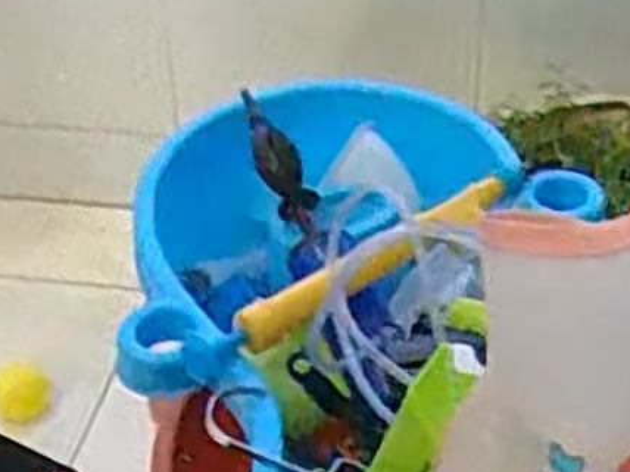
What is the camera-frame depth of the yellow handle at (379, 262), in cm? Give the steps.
Opposite edges: (239, 335), (504, 189)
True span across the view: about 18.6 cm
Span in the image = sqrt((504 - 239)^2 + (335 - 189)^2) = 303 px
Focal length: about 1140 px
Distance from the camera = focal length * true span / span in the image = 1140 * 18.6 / 303 = 70.0 cm
